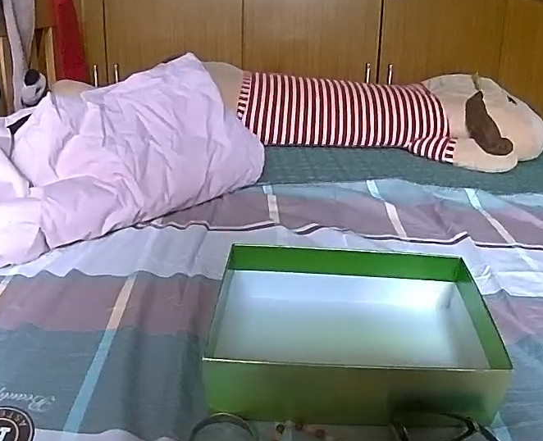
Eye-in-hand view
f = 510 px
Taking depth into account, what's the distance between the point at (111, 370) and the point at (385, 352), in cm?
Approximately 29.5 cm
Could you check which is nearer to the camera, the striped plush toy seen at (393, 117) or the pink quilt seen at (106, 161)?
The pink quilt
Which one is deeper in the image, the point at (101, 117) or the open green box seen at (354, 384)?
The point at (101, 117)
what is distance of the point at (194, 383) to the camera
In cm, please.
Approximately 47.7 cm
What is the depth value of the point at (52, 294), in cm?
Approximately 61.4 cm
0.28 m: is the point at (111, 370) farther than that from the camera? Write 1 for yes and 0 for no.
1
